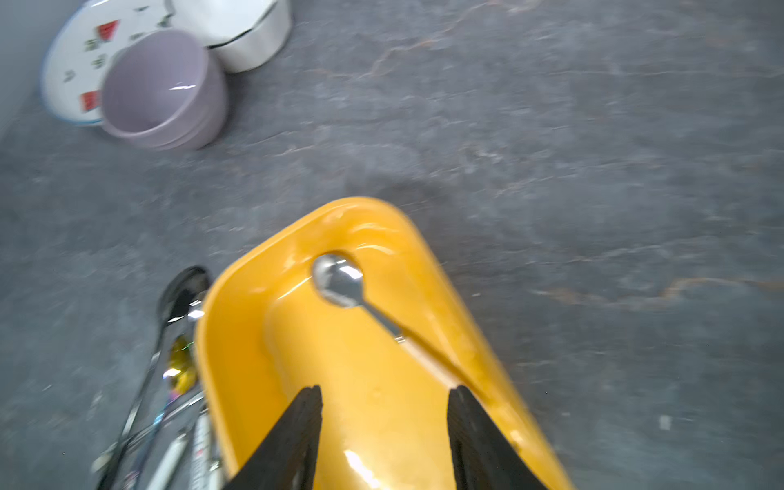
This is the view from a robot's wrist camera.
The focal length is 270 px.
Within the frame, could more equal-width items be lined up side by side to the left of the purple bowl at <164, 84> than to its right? No.
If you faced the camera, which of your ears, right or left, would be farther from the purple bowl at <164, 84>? Left.
